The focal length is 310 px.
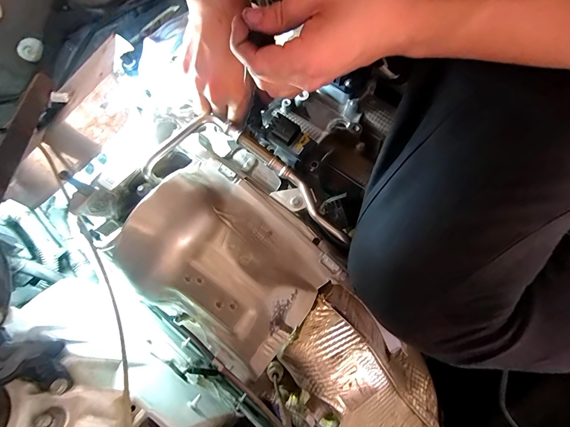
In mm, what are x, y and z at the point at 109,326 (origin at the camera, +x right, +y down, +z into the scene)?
(-311, 200, 541)

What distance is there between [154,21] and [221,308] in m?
0.65

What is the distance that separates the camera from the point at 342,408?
32.5 cm

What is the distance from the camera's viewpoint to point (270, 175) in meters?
0.39

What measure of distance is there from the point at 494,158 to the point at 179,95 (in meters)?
0.40

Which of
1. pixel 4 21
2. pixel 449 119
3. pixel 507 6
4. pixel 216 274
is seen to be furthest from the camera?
pixel 4 21

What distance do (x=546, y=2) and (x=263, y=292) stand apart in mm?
292

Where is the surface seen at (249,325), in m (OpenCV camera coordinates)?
(-0.035, 0.109, 0.297)

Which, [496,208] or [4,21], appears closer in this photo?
[496,208]

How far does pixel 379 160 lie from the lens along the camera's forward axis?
0.28 metres

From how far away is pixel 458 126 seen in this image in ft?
0.78

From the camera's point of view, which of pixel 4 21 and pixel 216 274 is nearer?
pixel 216 274

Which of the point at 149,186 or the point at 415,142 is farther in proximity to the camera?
the point at 149,186

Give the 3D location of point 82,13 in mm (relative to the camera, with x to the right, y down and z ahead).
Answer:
(-339, -334, 505)

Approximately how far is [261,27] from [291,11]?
0.02m

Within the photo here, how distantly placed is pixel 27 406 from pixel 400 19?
1.443ft

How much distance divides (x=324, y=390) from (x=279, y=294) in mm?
114

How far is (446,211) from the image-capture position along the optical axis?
0.23 meters

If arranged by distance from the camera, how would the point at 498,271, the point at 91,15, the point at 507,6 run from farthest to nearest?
the point at 91,15
the point at 498,271
the point at 507,6

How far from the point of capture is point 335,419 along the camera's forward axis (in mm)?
333

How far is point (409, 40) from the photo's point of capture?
223 mm

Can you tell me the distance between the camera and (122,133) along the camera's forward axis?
32.6cm

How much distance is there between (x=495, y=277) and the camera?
21.7cm
